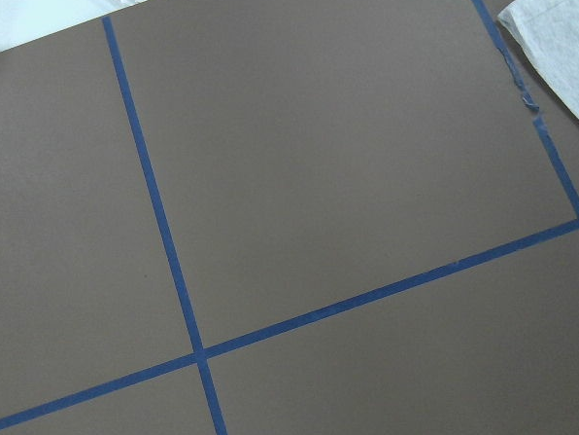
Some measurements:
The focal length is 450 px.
Estimate how far from the lens the spot at (464, 147) is. 18.4 inches
Give the 3D distance separating the spot at (188, 67) and the spot at (410, 323). 14.3 inches
please estimate depth for the spot at (253, 7) 20.4 inches
